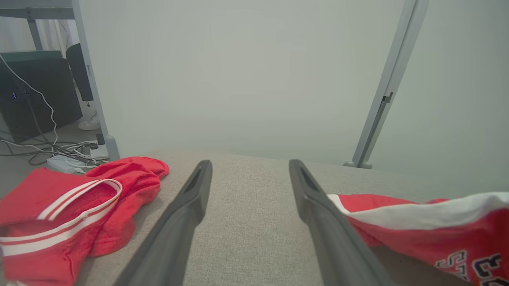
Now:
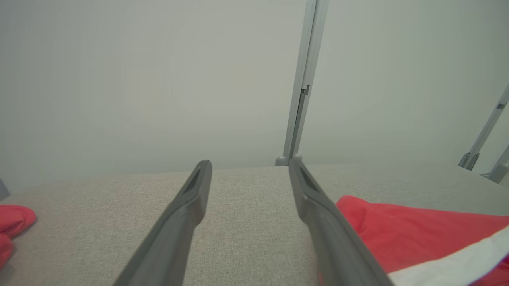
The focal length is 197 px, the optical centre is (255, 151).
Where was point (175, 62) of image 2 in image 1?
[268, 64]
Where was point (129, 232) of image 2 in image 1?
[239, 192]
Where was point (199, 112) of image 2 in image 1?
[280, 109]
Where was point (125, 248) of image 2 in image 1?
[239, 202]
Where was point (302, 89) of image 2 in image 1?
[384, 97]
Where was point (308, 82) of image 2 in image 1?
[392, 90]
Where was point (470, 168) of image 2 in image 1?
out of view
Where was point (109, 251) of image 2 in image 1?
[228, 202]
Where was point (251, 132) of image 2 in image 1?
[324, 133]
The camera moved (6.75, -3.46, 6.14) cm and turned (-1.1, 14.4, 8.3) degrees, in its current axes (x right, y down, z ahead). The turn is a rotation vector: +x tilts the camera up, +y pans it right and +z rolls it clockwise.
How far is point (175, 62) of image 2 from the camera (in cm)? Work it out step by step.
Match in image 1: (268, 64)
Lens distortion: small
With the camera's turn undone = (268, 64) rotated by (1.1, -14.4, -8.3) degrees = (205, 60)
Parallax in x = 205 − 175 = 30 px
Pixels from centre = 205 − 255 = -50 px
Depth = (focal length × move right − pixels from centre × move ahead) ÷ parallax = (197 × 6.75 − (-50) × 6.14) ÷ 30 = (1329.75 − (-307)) ÷ 30 = 1636.75 ÷ 30 = 54.6 cm
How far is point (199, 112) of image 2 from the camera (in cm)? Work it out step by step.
Match in image 1: (280, 109)
Lens distortion: small
With the camera's turn undone = (280, 109) rotated by (1.1, -14.4, -8.3) degrees = (224, 105)
Parallax in x = 224 − 199 = 25 px
Pixels from centre = 224 − 255 = -31 px
Depth = (focal length × move right − pixels from centre × move ahead) ÷ parallax = (197 × 6.75 − (-31) × 6.14) ÷ 25 = (1329.75 − (-190.34)) ÷ 25 = 1520.09 ÷ 25 = 60.8 cm
